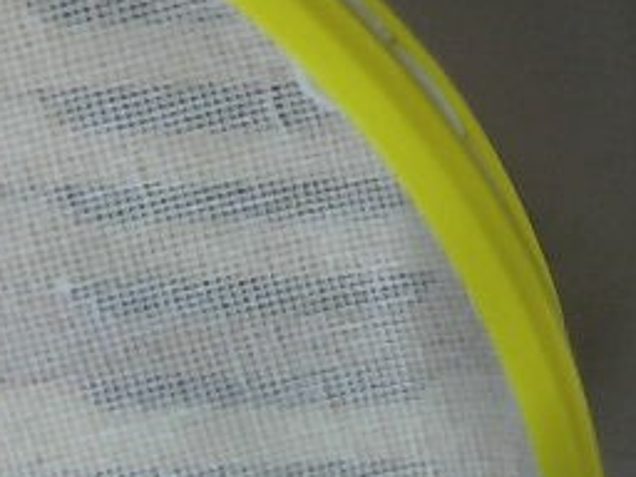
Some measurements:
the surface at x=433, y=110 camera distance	5 in
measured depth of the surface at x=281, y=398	7 in
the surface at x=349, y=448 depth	7 in
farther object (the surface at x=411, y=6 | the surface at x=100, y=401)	the surface at x=411, y=6
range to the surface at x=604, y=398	10 in
